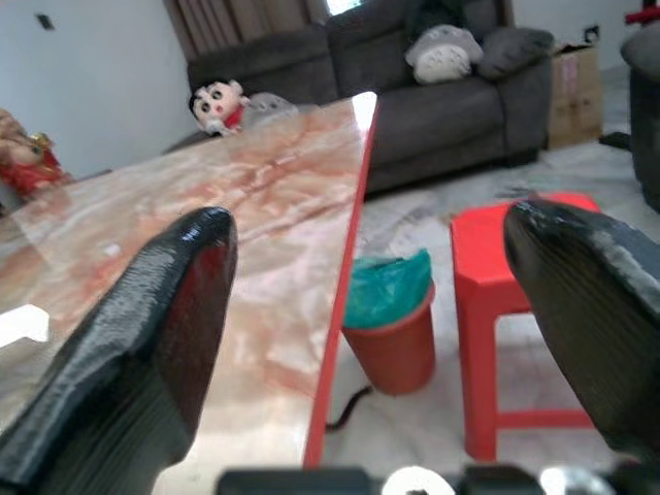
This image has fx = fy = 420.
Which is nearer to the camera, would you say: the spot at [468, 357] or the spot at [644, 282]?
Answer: The spot at [644, 282]
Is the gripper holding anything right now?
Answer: No, the jaws are open with nothing between them.
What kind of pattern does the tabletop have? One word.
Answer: Marbled
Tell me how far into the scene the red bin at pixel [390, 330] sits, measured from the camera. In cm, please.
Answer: 88.4 centimeters
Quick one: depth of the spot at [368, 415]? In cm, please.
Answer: 101.3 centimeters
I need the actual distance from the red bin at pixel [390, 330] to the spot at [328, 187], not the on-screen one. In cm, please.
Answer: 53.3 centimeters
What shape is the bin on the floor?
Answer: It's a round tub that tapers toward the bottom.
